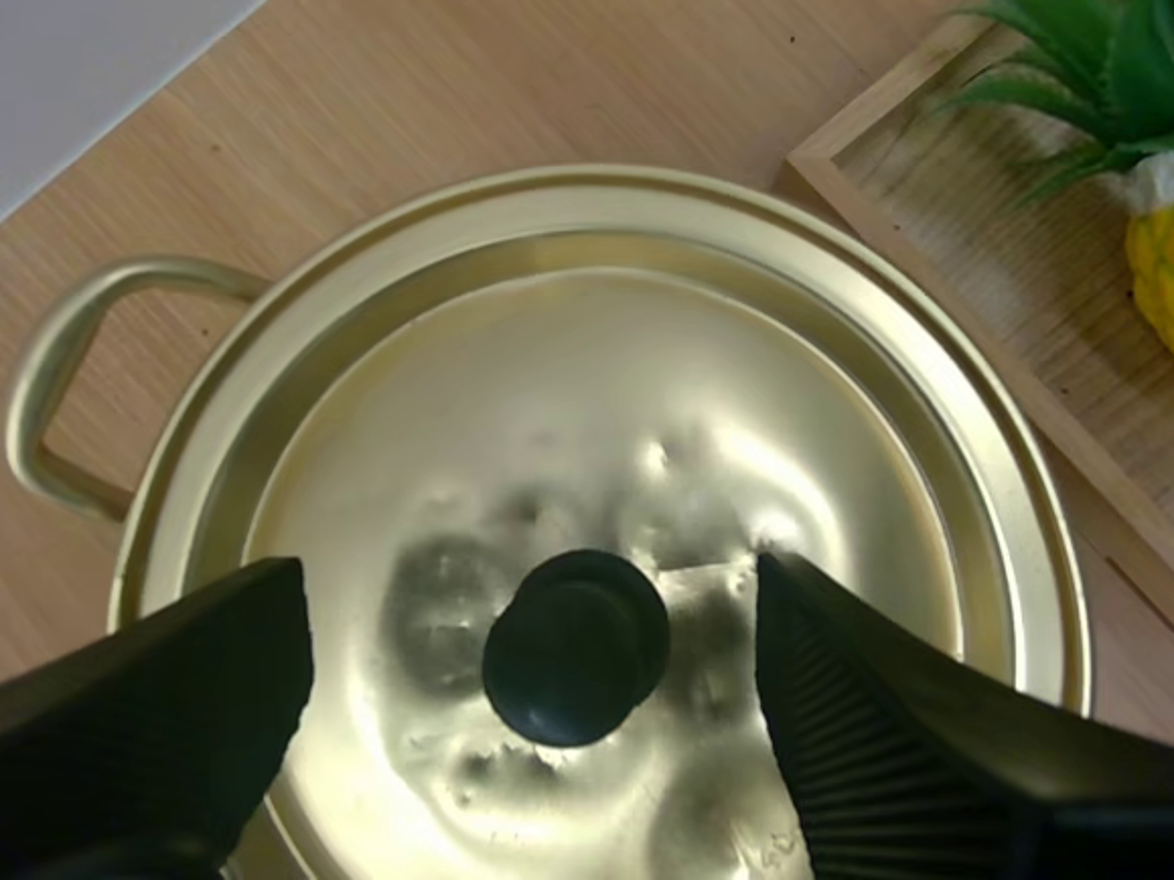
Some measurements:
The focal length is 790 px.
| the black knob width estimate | 0.9 inches |
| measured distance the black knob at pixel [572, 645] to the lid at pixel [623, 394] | 2.0 inches |
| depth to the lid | 5.8 inches |
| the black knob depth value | 4.4 inches |
